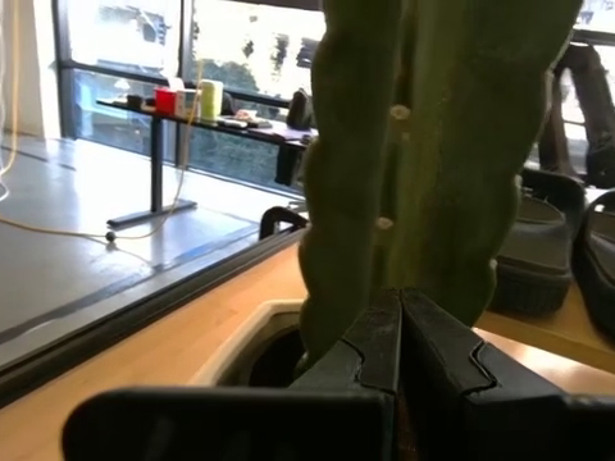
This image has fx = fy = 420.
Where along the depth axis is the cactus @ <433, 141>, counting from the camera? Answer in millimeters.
Estimated at 110 mm.
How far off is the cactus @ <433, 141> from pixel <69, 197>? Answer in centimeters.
It comes to 368.4 cm.
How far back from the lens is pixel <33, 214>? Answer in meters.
Roughly 2.908 m.
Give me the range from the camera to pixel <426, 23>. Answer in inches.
Maybe 4.1 in.
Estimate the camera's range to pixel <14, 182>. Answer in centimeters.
Roughly 344.8 cm.
